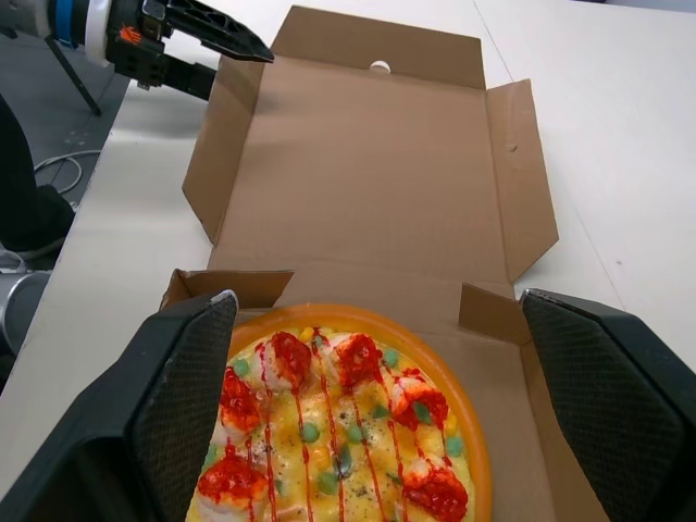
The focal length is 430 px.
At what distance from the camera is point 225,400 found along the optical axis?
0.216m

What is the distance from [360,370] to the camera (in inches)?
9.38

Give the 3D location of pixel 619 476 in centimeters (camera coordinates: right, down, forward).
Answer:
(4.3, 3.4, 6.8)

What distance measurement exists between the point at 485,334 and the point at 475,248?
71mm

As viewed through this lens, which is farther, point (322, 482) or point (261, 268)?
point (261, 268)

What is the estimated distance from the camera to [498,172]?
1.174 ft

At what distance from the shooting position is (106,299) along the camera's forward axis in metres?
0.266

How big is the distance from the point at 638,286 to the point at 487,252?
0.390 feet

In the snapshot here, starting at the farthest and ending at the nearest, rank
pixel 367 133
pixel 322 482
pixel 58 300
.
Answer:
pixel 367 133 > pixel 58 300 > pixel 322 482

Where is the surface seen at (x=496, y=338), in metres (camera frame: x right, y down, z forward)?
(0.096, 0.050, 0.278)

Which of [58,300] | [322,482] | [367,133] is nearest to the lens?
[322,482]

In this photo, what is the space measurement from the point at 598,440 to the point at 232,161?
12.22 inches

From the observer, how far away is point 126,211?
0.997 ft

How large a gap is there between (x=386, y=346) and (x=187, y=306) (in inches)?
7.30

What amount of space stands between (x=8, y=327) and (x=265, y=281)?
170 mm

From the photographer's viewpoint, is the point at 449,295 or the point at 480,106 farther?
the point at 480,106

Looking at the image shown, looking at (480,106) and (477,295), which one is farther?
(480,106)

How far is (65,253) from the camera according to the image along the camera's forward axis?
0.282 meters

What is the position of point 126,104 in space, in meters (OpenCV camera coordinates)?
(-0.195, -0.137, 0.366)

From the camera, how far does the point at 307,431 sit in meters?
0.220

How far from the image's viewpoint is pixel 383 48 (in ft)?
1.328

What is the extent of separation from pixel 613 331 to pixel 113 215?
317 millimetres

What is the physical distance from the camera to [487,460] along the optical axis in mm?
224
